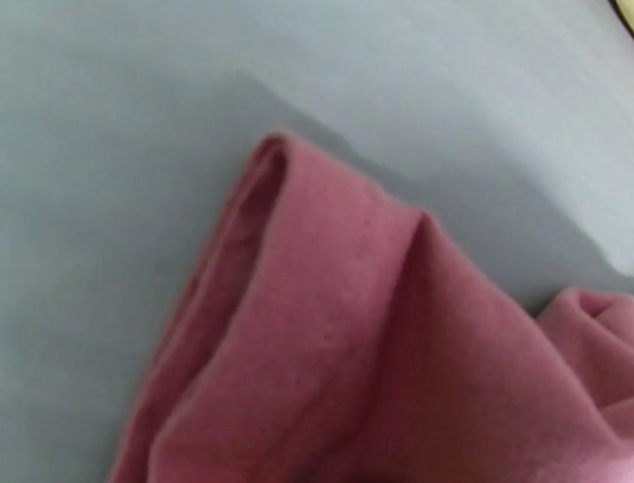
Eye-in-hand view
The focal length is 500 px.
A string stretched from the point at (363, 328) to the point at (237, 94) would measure 4.4 cm.
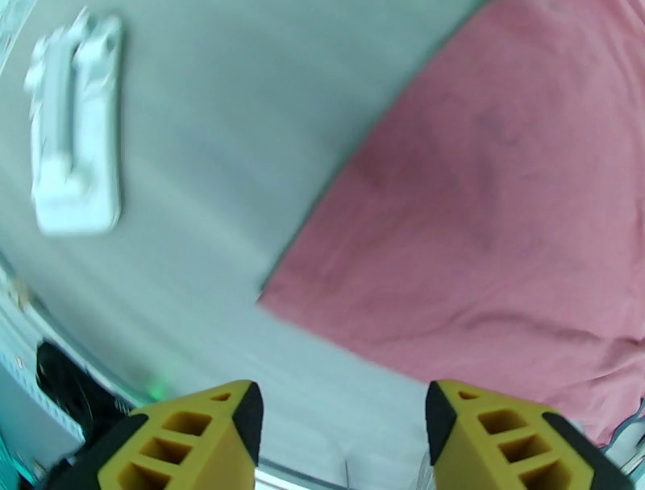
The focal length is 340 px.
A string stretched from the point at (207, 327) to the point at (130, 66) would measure 14.2 cm.
